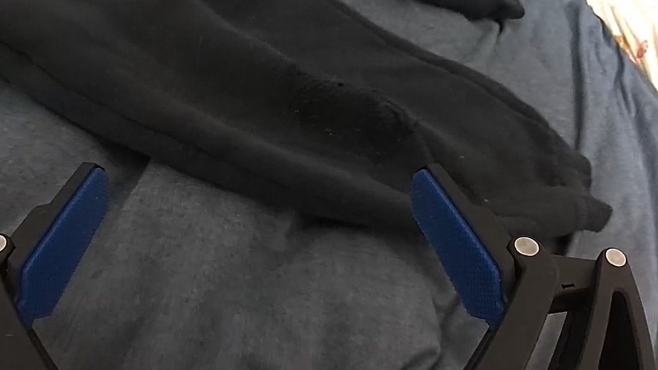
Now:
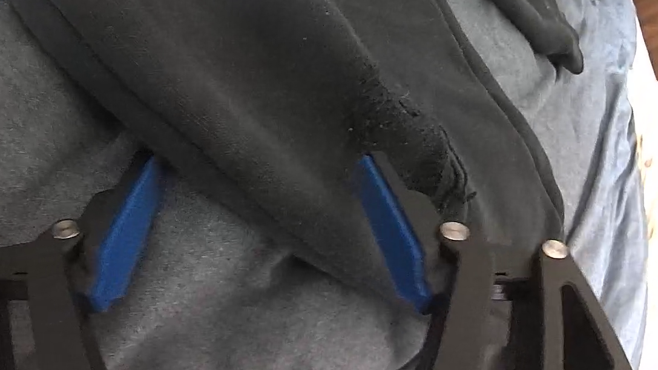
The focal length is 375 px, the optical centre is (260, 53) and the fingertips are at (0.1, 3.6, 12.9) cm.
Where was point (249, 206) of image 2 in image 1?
[241, 180]
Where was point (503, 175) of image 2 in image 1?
[458, 110]
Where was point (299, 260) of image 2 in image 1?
[303, 215]
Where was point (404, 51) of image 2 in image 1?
[328, 53]
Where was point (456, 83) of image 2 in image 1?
[382, 60]
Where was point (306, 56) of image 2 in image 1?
[244, 75]
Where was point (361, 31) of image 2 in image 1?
[284, 50]
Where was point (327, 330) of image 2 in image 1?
[346, 266]
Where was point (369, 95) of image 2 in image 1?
[297, 82]
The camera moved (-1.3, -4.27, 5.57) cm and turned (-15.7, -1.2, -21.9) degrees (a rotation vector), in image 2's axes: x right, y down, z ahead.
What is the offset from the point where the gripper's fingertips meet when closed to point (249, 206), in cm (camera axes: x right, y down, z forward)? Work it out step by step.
Match in image 1: (241, 180)
Lens distortion: small
With the camera's turn undone = (241, 180) rotated by (15.7, 1.2, 21.9) degrees = (225, 61)
Shift in y = 61 - 206 = -145 px
Pixels from centre = 61 - 53 = 8 px
Depth = (focal length * move down - pixels from centre * move ahead) / shift = (375 * (-4.27) - 8 * 5.57) / (-145) = (-1601.25 - 44.56) / (-145) = -1645.81 / (-145) = 11.4 cm
Right of the camera ~ -0.4 cm
Down from the camera ~ 4.9 cm
Offset = (right, down, depth) - fingertips = (-0.4, 4.9, 11.4) - (0.1, 3.6, 12.9) = (-0.5, 1.3, -1.5) cm
Between the fingers? yes
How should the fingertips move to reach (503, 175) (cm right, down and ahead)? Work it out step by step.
Match in image 1: (458, 110)
Lens distortion: too large to triangulate
Estimated depth ~ 16.9 cm
Right of the camera ~ 13.6 cm
Down from the camera ~ 6.8 cm
Offset = (right, down, depth) - fingertips = (13.6, 6.8, 16.9) - (0.1, 3.6, 12.9) = (13.5, 3.2, 4.0) cm
Between the fingers? no
